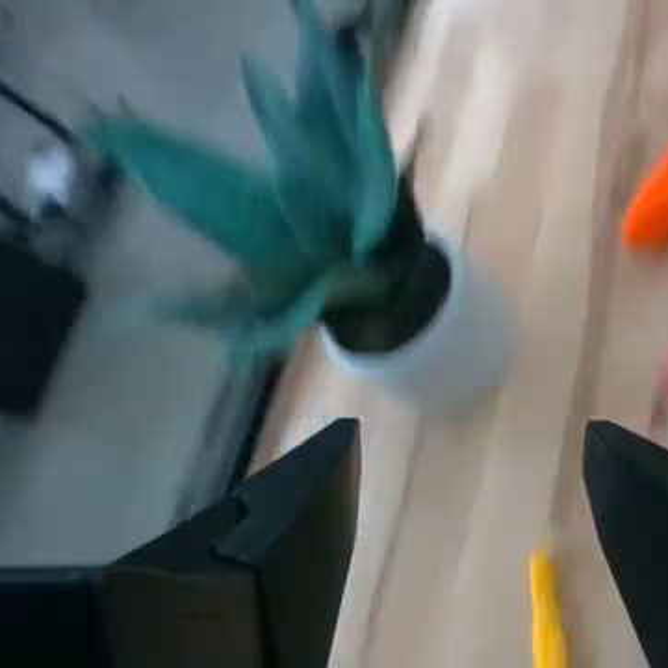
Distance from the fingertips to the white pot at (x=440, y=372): 239 millimeters.
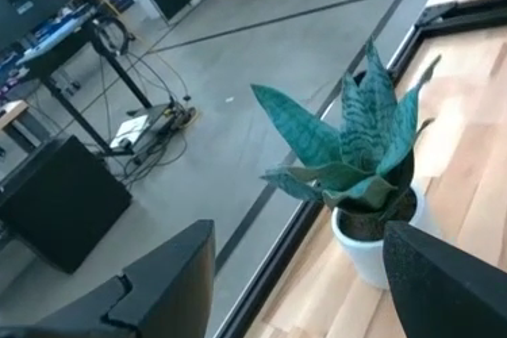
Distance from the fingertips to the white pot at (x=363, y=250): 332 millimeters.
